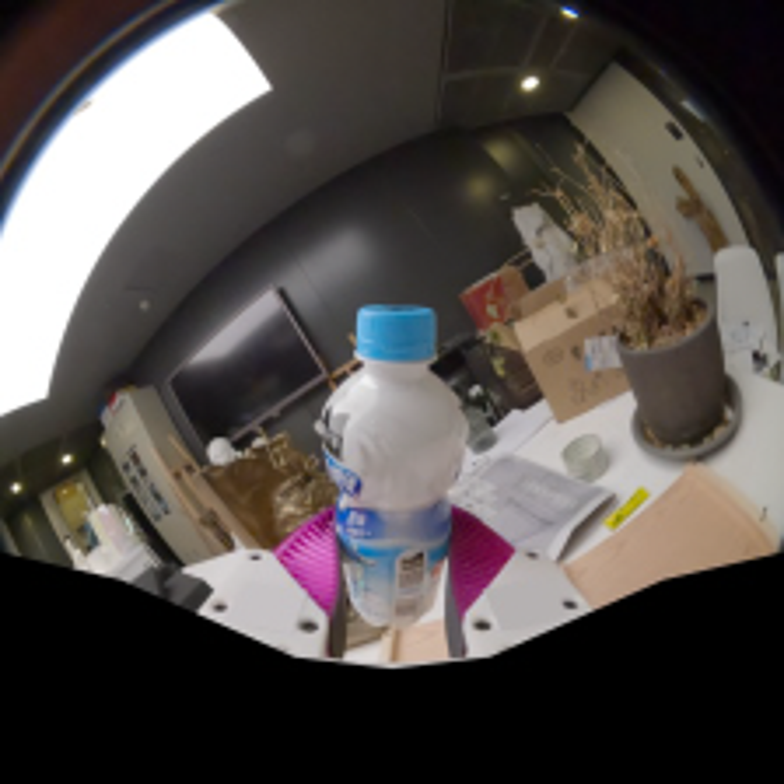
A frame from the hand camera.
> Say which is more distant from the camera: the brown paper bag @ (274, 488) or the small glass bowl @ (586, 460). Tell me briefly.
The brown paper bag is the more distant one.
